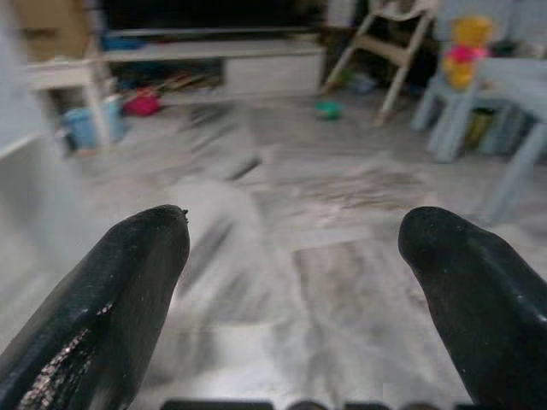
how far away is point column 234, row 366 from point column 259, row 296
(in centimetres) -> Around 20.2 cm.
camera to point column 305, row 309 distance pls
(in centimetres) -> Around 96.1 cm.
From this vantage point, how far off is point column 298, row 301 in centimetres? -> Around 98.2 cm.
